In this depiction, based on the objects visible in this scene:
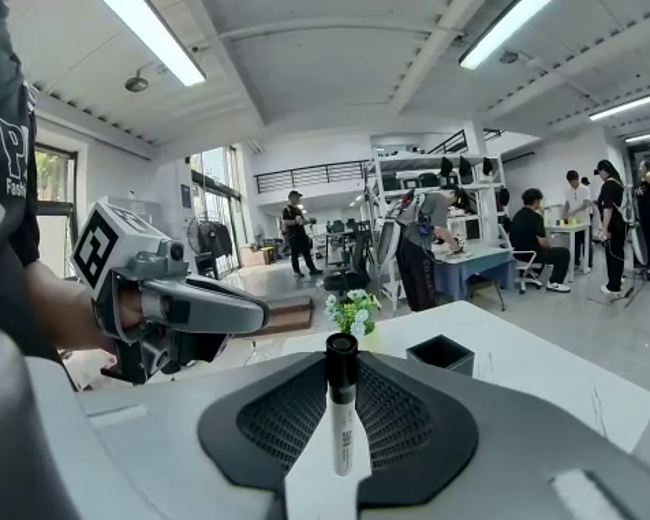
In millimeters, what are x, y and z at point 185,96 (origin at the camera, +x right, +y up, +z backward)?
(-1632, 1821, -1721)

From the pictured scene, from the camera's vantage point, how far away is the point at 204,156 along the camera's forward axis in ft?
15.816

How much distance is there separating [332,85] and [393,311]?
290.1 cm

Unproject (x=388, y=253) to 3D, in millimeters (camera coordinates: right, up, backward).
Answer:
(558, 59, -1752)

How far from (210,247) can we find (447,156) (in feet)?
14.262

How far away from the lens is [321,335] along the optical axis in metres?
0.698

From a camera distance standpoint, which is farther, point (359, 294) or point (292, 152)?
point (292, 152)

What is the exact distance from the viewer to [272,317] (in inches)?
103.81

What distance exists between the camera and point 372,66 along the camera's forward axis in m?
1.753

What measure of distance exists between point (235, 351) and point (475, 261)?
2565mm

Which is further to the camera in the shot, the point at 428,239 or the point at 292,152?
the point at 292,152

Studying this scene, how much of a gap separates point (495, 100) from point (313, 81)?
2.957 metres

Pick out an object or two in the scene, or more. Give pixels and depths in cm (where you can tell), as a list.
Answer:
- pen holder (441, 354): 34.9 cm
- black cap (342, 367)

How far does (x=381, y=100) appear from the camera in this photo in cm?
247.6

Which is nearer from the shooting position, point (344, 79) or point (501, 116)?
point (344, 79)

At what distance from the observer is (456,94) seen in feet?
7.194

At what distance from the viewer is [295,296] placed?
3.092m

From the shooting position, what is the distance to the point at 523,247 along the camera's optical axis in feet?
6.110
